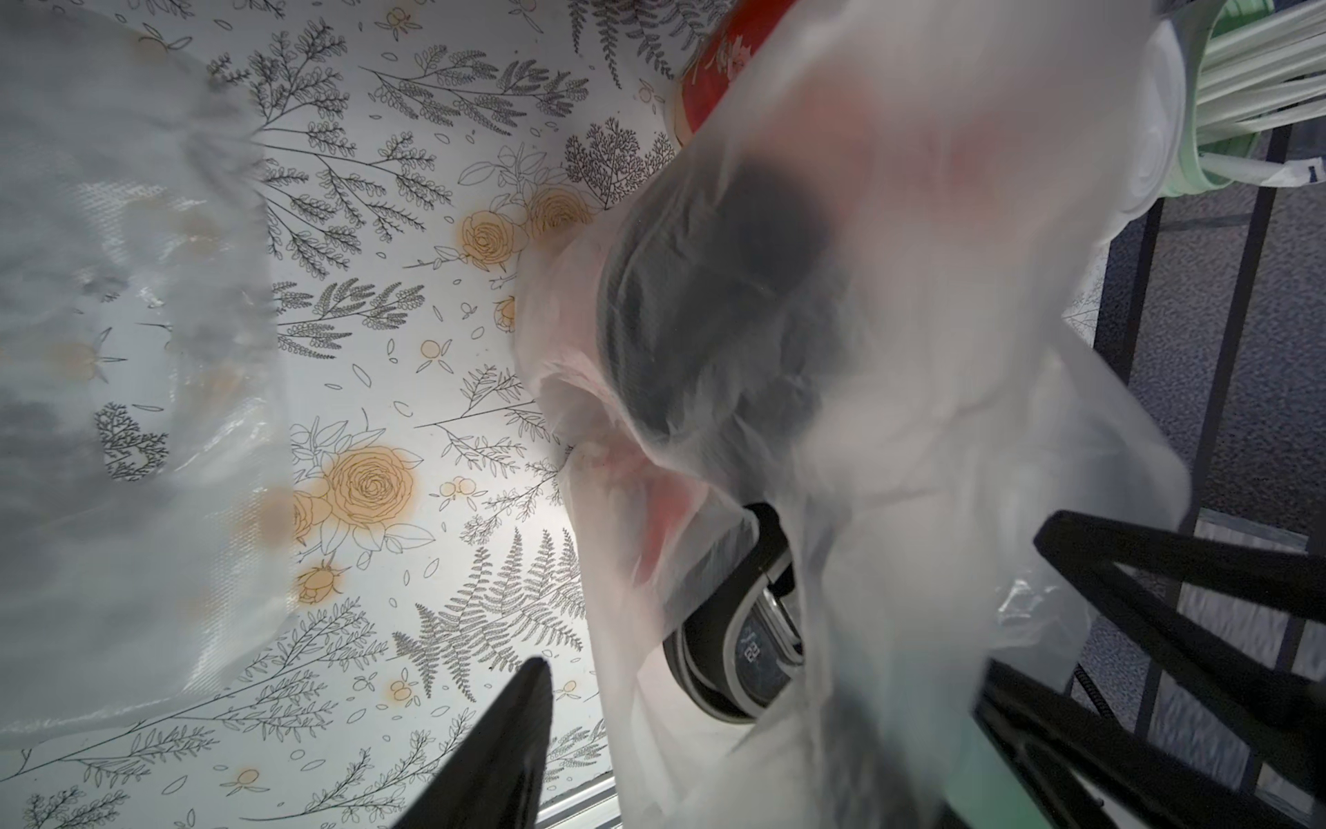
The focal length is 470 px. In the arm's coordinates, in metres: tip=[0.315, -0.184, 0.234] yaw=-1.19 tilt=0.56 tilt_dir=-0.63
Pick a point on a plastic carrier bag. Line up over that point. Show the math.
Plastic carrier bag: pixel (145, 519)
Going straight down, the gripper lands at: (504, 442)
Gap right in the image ≈ -0.161 m
Gap up in the image ≈ -0.016 m
Image right, in the arm's axes = (cos(yaw), sin(yaw)) = (cos(-1.19), sin(-1.19)) = (0.372, -0.928)
Image up, in the arm's axes = (-sin(yaw), cos(yaw)) = (0.928, 0.372)
Move = gap right × image right + gap up × image up = -0.161 × (0.372, -0.928) + (-0.016) × (0.928, 0.372) = (-0.075, 0.143) m
Target = tip + move = (0.315, -0.184) + (-0.075, 0.143) = (0.240, -0.041) m
Length of the move = √((-0.075)² + 0.143²) = 0.161 m
Lined up before the move (within 0.02 m)? 0.161 ≥ 0.02, so no
